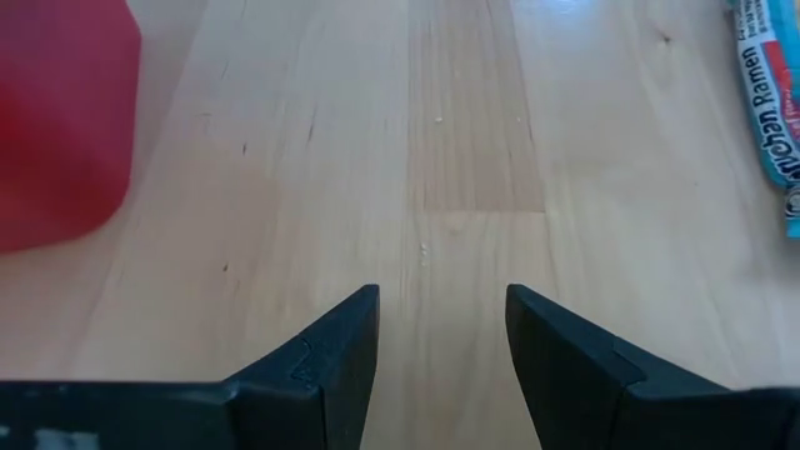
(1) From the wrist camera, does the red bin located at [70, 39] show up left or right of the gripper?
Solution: left
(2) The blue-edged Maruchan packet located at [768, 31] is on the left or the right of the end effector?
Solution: right
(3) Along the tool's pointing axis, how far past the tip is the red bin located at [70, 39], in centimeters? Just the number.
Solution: 4.1
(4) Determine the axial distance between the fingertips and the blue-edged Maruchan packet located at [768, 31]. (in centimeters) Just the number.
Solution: 7.5
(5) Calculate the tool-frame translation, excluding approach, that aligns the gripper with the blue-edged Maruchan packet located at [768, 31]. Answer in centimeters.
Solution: right 12.9, then up 7.4
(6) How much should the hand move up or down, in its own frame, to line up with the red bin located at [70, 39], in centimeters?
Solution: up 6.8
